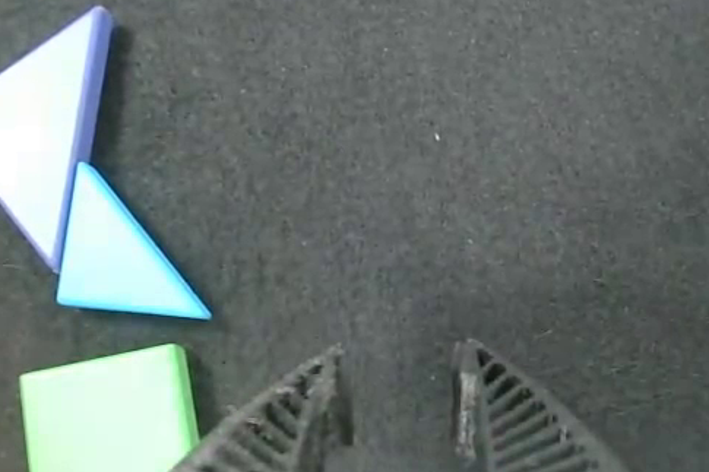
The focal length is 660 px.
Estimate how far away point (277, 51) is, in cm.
17.6
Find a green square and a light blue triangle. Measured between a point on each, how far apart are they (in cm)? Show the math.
Green square: pixel (108, 421), depth ≈ 15.2 cm
Light blue triangle: pixel (114, 271), depth ≈ 15.8 cm
Gap across the image ≈ 3.4 cm
Depth gap = 15.8 - 15.2 = 0.6 cm
Distance = sqrt(gap across the image^2 + depth gap^2) = sqrt(3.4^2 + 0.6^2) = 3.5 cm
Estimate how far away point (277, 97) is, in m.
0.174
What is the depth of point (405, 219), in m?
0.170
